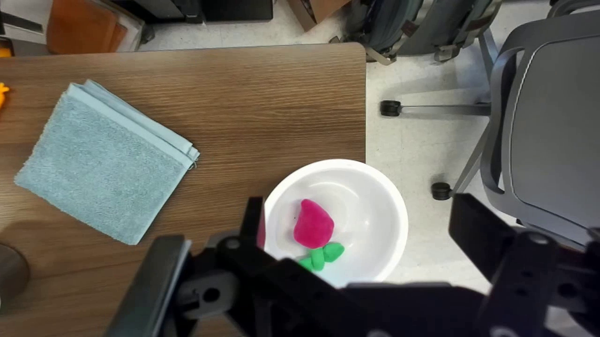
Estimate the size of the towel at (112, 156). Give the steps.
Physical span ≈ 16.5 cm
Endpoints: (77, 218), (139, 111)
Span in the image = √((139 - 77)² + (218 - 111)²) = 124 px
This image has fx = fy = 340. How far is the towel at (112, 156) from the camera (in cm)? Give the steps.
Distance from the camera = focal length × physical span / span in the image = 340 × 16.5 / 124 = 45.2 cm
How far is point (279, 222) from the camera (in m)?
0.49
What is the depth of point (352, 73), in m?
0.49
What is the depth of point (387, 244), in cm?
49.1
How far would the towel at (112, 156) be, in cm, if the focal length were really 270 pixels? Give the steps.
Distance from the camera = focal length × physical span / span in the image = 270 × 16.5 / 124 = 35.9 cm
